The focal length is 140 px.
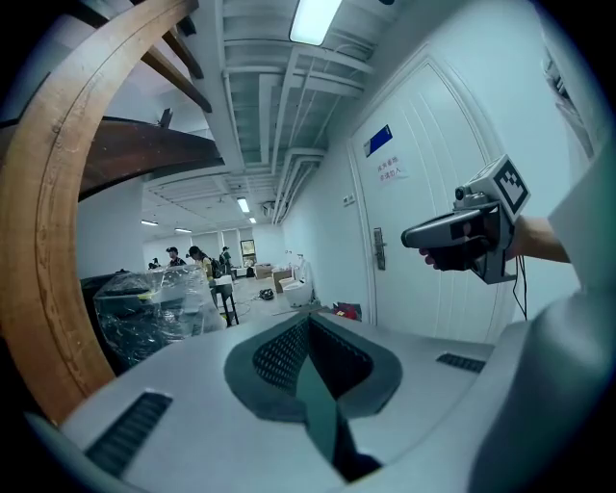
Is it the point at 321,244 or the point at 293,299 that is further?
the point at 293,299

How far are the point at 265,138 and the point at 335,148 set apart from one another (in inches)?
31.98

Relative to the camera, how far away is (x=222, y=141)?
1.297 metres

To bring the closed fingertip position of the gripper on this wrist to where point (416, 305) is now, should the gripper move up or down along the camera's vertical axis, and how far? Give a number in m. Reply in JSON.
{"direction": "down", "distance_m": 0.382}

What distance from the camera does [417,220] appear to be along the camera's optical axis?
76.4 cm

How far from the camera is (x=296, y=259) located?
14.195 ft

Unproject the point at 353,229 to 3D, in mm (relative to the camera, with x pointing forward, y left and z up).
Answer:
(1472, -481, 138)

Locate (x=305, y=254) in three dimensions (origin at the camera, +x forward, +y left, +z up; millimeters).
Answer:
(3552, 53, -293)

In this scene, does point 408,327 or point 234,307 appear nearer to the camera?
point 408,327

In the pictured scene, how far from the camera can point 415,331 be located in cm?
81.2

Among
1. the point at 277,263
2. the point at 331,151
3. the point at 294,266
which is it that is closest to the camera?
the point at 331,151

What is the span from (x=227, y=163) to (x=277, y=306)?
10.086 ft

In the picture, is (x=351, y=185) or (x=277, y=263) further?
(x=277, y=263)

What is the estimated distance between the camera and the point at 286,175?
227.7cm

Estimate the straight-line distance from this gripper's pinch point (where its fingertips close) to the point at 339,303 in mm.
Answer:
1503

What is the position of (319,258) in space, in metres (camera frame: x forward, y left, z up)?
(2.663, -0.210, -0.292)

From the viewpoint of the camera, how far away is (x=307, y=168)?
7.079ft

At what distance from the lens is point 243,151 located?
1923mm

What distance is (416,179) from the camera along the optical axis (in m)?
0.712

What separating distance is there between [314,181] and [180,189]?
270.2 cm

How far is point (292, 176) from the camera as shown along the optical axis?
2.342m

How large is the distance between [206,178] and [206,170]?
0.473 meters

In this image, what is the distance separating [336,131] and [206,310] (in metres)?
2.023

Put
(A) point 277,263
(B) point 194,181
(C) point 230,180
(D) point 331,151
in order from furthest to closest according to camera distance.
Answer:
1. (A) point 277,263
2. (C) point 230,180
3. (B) point 194,181
4. (D) point 331,151

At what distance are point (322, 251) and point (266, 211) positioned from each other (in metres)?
2.804

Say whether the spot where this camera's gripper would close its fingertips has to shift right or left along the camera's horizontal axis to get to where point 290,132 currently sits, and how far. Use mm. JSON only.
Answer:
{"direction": "left", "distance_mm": 242}

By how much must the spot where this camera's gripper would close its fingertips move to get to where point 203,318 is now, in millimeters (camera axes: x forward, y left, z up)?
(538, 585, -366)
